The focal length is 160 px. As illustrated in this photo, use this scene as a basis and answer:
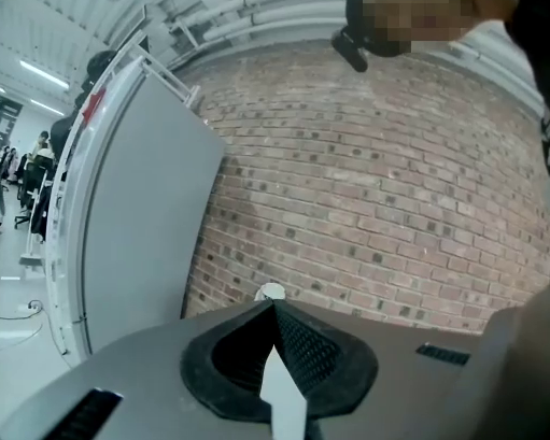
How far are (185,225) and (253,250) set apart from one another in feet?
1.046

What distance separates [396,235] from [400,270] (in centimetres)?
13.6

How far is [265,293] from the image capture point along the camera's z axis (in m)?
0.550

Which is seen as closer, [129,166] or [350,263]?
[129,166]

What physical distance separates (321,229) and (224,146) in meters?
0.601

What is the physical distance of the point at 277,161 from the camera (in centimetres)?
73.1

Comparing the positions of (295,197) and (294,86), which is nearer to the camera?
(295,197)

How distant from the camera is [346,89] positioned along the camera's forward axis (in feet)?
2.204

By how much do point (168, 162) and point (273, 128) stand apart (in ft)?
1.731

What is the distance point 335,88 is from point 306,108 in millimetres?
201

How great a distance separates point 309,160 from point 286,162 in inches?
4.02

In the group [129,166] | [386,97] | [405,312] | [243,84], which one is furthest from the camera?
[243,84]

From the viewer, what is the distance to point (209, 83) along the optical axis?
1.026 meters

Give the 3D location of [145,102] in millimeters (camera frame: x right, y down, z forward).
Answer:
(-387, -359, 347)

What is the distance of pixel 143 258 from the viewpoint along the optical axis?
1.590 feet

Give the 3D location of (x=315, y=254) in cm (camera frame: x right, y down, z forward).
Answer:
(16.2, 13.6, 62.5)

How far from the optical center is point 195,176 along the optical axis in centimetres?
63.5

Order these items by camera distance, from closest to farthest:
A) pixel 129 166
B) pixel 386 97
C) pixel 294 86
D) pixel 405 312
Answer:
1. pixel 129 166
2. pixel 405 312
3. pixel 386 97
4. pixel 294 86

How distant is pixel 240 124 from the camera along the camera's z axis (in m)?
0.838

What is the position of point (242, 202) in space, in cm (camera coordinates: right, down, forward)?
(-15.3, -8.3, 76.0)

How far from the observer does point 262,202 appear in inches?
28.68

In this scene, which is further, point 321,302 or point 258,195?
point 258,195

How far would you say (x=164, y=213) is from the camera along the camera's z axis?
0.536 m
